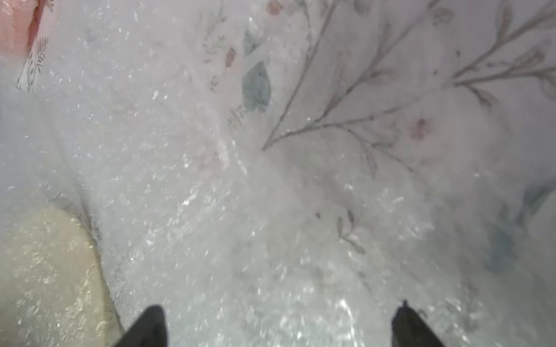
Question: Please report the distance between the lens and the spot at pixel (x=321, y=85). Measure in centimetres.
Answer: 13.0

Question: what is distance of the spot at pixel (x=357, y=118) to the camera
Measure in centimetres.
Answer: 12.4

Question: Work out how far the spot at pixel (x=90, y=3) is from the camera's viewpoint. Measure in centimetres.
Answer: 23.6

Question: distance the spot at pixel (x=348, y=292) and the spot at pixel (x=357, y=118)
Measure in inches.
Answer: 2.4

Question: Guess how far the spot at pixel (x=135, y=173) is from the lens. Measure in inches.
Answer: 8.9

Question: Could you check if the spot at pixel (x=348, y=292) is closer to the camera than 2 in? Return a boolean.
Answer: false

